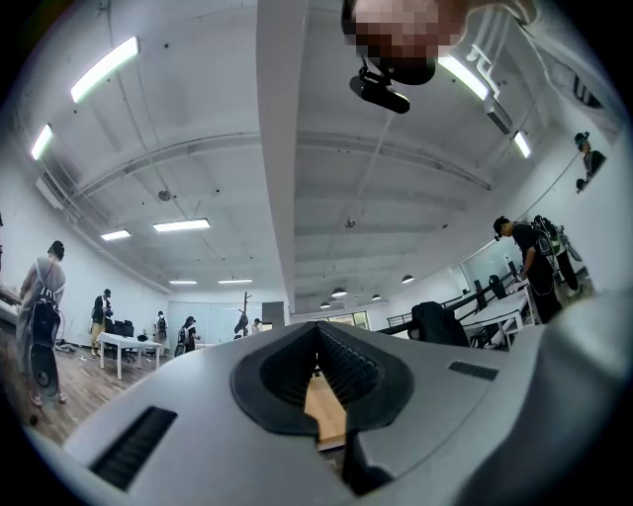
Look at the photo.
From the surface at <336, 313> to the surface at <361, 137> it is 6.5 meters.
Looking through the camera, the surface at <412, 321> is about 1.3 meters away.
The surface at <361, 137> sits 1.8 meters from the camera.
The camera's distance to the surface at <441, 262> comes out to 4.8 meters.
